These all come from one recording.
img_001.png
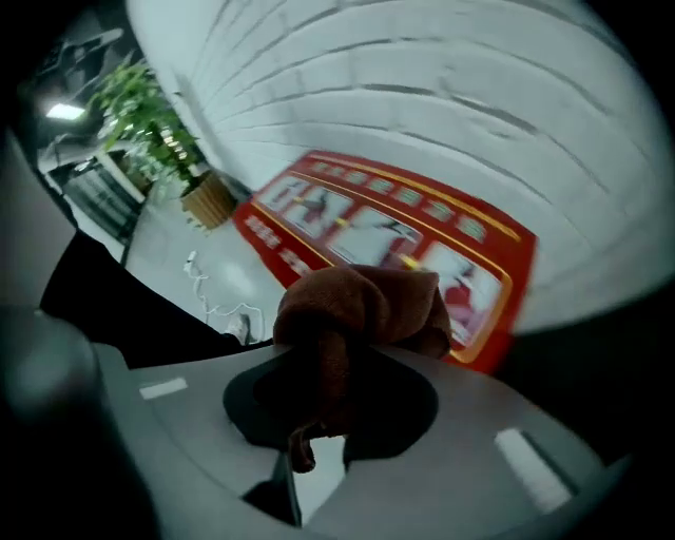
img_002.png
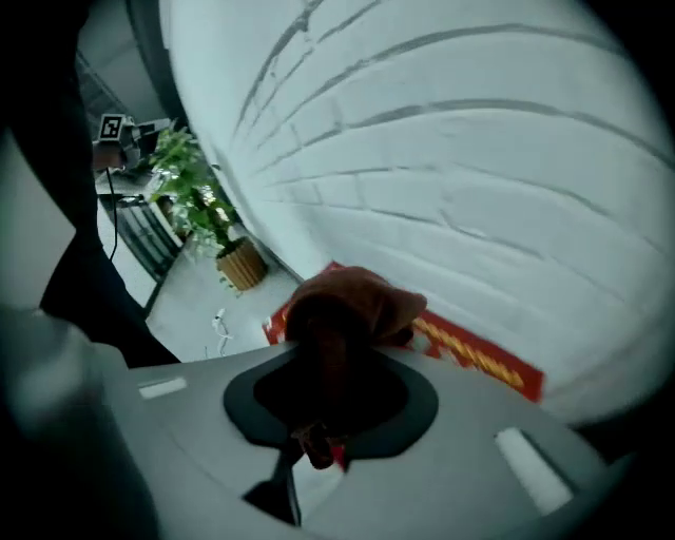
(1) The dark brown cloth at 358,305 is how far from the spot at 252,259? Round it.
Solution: Approximately 145cm.
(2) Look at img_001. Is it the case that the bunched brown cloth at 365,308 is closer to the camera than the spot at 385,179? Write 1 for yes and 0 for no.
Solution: 1
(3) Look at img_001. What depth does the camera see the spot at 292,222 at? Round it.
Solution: Estimated at 18cm.
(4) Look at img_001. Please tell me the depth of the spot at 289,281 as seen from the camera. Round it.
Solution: 15cm or so.
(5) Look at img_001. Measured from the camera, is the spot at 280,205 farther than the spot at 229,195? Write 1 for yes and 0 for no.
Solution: 0
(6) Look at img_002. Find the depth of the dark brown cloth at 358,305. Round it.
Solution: I'd estimate 10cm.
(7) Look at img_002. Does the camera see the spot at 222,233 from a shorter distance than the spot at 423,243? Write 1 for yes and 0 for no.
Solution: 0
